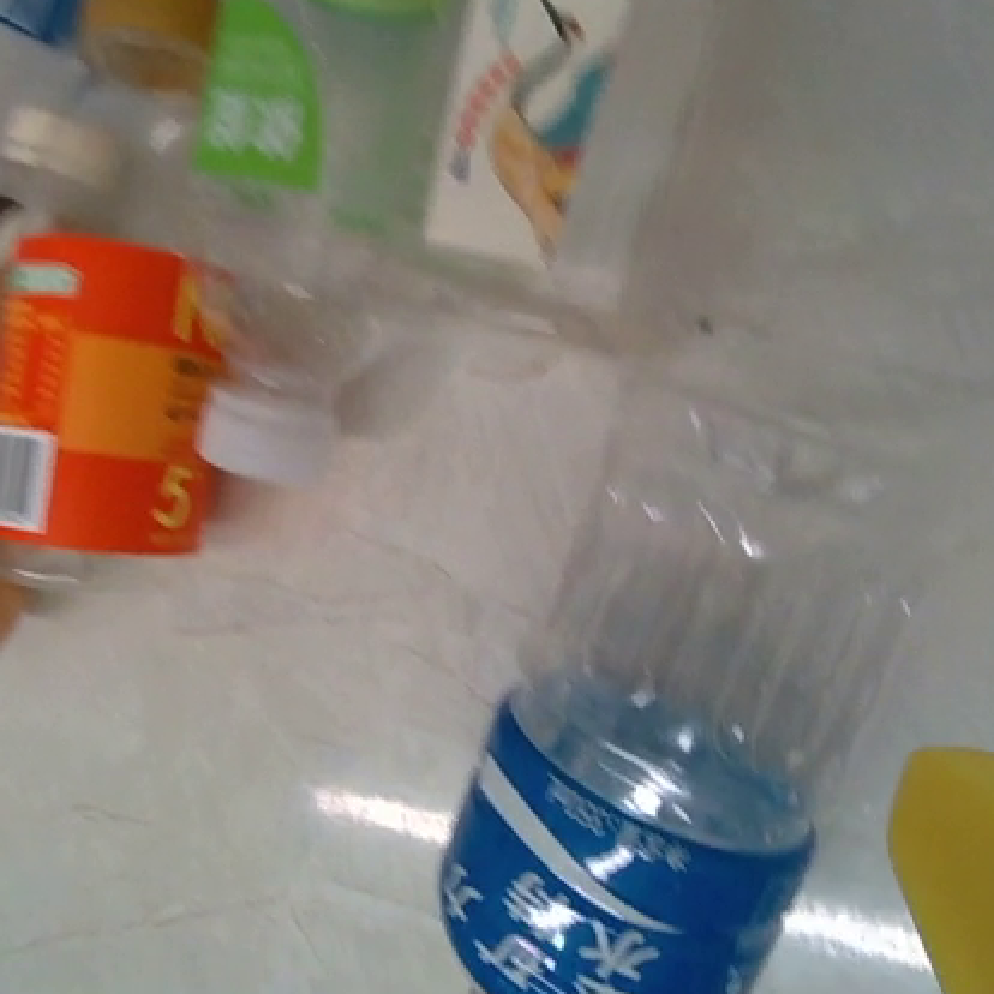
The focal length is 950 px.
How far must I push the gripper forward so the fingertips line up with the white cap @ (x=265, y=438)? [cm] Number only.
13.0

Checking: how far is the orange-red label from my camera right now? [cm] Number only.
22.5

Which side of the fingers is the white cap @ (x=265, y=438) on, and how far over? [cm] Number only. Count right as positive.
-3.4

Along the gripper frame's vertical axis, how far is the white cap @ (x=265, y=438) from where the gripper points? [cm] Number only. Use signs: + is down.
2.3

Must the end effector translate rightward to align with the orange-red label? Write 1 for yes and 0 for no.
0

